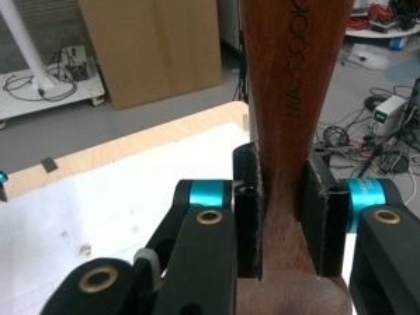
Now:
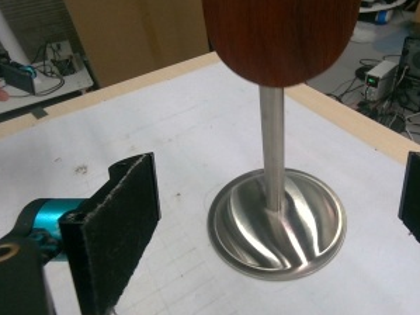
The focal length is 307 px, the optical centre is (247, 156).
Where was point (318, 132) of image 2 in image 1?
hidden
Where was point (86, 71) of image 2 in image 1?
[98, 78]
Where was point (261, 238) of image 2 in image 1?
out of view
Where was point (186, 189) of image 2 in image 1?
hidden
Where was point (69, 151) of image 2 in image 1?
[75, 224]
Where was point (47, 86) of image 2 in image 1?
[59, 90]
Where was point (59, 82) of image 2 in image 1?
[72, 87]
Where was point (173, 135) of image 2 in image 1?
hidden
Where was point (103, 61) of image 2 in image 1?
[115, 72]
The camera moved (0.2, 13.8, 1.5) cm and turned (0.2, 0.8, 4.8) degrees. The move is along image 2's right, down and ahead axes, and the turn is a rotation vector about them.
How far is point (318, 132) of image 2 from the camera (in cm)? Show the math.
Match in image 1: hidden, so can't triangulate
Depth ≈ 43.9 cm
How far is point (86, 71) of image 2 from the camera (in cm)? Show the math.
Match in image 1: (98, 78)
Lens distortion: small
Corrected for the turn = (98, 78) rotated by (-0.2, -0.8, -4.8) degrees = (87, 92)
Parallax in y = 92 − 71 = 21 px
Pixels from centre = 92 − 156 = -64 px
Depth = (focal length × move down − pixels from centre × move ahead) / parallax = (307 × 13.8 − (-64) × 1.5) / 21 = (4236.6 − (-96)) / 21 = 4332.6 / 21 = 206.3 cm
